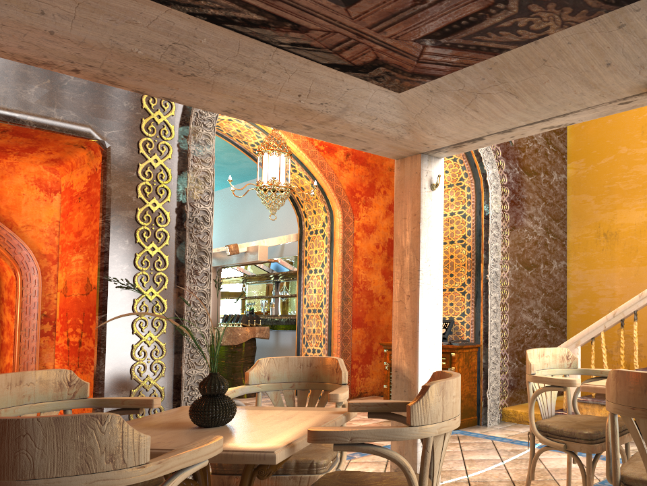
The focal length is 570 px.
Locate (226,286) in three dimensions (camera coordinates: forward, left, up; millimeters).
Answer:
(14098, 2145, -1026)

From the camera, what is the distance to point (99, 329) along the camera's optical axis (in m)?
4.64

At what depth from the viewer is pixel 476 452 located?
5595 millimetres

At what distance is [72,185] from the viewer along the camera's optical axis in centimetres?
540

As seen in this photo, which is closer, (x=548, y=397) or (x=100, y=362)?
(x=548, y=397)

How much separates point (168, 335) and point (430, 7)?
354cm

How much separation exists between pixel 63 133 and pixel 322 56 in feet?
8.80

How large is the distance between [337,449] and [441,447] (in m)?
0.45

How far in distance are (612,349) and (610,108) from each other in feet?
19.7

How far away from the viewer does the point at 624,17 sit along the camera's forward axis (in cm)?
203

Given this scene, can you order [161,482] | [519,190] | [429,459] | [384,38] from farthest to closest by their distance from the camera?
[519,190]
[161,482]
[384,38]
[429,459]

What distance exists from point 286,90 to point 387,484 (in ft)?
6.20

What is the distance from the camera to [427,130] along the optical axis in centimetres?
326

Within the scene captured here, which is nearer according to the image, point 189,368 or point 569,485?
point 569,485

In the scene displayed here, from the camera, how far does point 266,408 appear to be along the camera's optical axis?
10.4 ft

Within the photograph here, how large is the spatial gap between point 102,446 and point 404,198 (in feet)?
8.04

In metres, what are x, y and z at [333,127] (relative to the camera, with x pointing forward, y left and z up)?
(3.28, -0.05, 0.63)

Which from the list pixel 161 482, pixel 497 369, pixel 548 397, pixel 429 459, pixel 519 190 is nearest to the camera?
pixel 429 459

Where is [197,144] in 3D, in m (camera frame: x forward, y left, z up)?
(5.08, 0.99, 0.78)

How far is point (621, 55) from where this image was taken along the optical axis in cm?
222

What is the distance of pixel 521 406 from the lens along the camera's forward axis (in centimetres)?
722

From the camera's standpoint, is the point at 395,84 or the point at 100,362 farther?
the point at 100,362

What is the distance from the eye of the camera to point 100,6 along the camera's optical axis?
2.34 m
